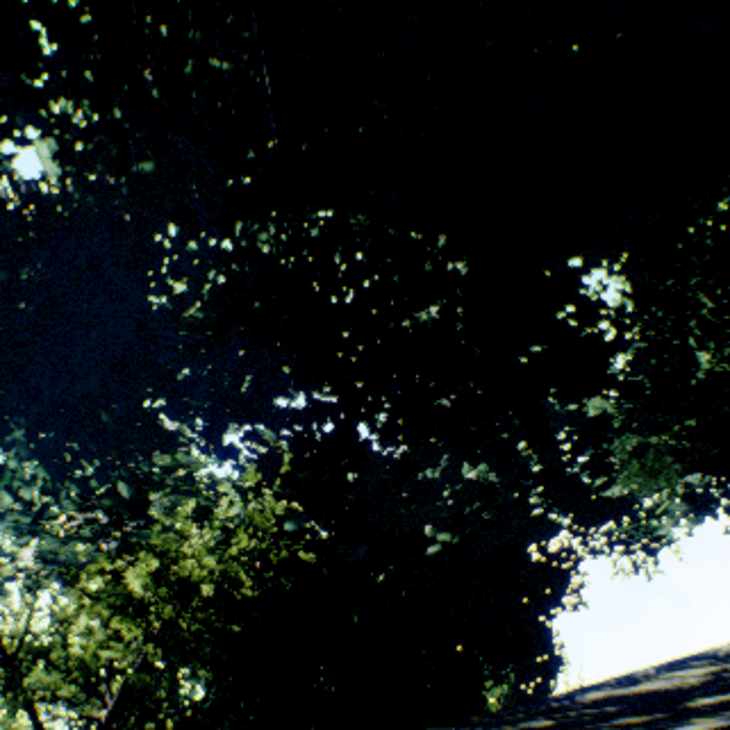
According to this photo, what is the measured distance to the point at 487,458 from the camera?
21.3ft

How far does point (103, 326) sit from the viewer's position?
6.88 metres

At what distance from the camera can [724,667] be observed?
915 centimetres

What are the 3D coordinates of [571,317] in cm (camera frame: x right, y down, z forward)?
(172, -35, 629)

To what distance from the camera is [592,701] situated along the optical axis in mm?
8688

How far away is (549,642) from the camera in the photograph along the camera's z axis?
4225 cm

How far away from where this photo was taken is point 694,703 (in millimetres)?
7287

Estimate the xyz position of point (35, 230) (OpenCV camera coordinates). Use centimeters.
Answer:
(-465, -180, 1030)

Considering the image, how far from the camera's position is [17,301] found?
5768 mm

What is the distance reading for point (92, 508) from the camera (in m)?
12.1

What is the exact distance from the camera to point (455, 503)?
658 centimetres
